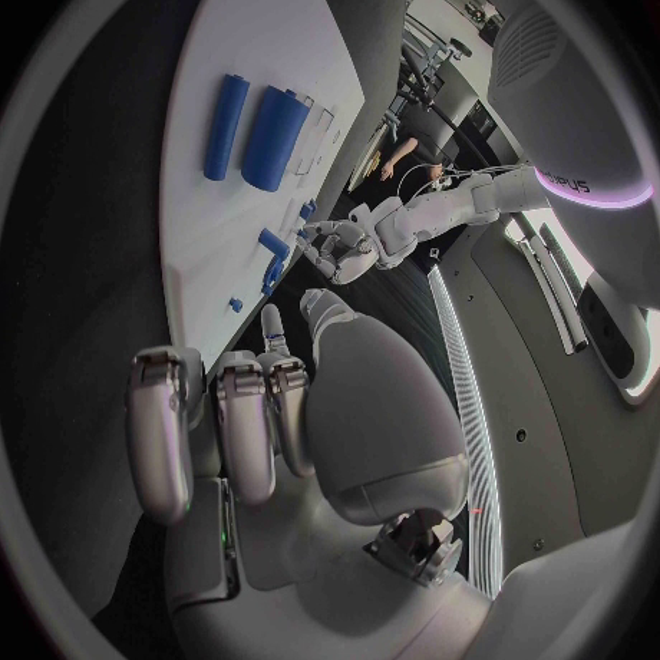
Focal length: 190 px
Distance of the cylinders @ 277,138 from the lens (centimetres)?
Around 10.7 centimetres

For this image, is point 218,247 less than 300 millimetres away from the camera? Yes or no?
Yes

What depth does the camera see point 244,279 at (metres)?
Around 0.233 metres

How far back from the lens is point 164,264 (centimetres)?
Around 10.3 centimetres

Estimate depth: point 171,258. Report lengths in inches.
Around 4.1 inches

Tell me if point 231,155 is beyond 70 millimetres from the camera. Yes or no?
Yes

